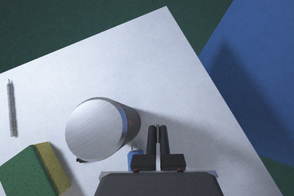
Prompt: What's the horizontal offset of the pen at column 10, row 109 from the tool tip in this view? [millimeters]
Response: Left 319 mm

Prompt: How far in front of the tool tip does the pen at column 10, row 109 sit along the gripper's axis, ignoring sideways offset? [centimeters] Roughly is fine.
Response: 9 cm

